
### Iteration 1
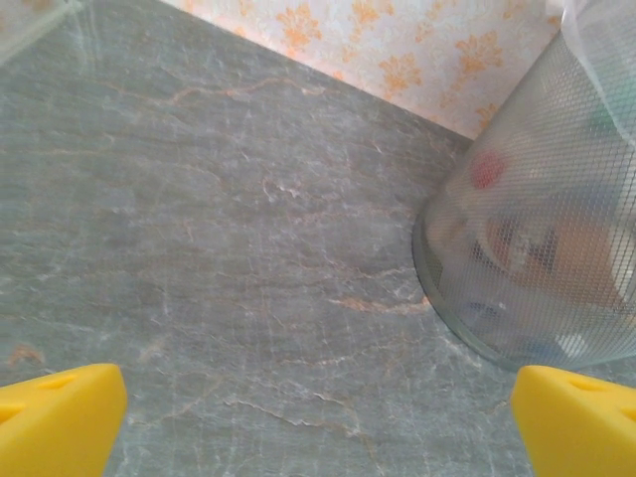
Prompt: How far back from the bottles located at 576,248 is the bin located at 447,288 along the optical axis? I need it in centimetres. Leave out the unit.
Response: 10.7


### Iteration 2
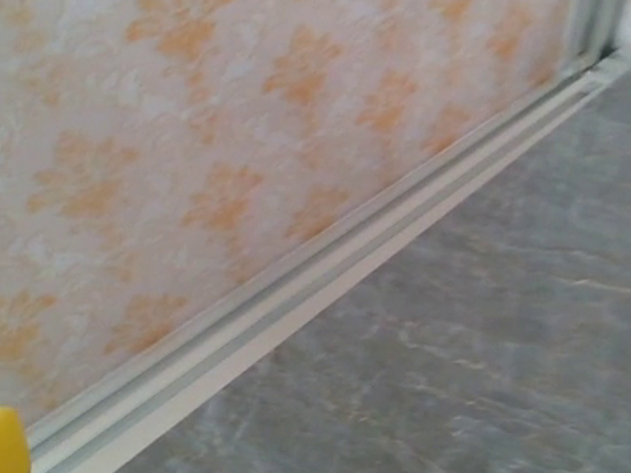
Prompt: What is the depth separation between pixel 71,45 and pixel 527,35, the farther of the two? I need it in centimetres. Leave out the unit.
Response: 25.1

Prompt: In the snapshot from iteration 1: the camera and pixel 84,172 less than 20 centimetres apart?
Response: no

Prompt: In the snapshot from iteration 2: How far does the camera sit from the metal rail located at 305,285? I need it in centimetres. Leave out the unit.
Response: 39.9

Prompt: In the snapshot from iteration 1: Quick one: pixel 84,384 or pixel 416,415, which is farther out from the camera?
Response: pixel 416,415

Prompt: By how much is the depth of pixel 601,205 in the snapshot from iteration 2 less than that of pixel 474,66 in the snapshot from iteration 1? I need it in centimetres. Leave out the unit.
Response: 6.6

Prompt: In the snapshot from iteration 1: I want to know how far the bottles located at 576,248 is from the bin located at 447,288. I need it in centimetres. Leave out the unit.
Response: 12.3

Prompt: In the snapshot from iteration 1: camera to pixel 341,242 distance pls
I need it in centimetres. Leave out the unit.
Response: 37.2

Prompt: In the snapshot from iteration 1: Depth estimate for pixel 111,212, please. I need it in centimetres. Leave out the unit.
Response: 31.7

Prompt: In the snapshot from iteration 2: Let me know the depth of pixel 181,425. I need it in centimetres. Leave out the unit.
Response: 32.8

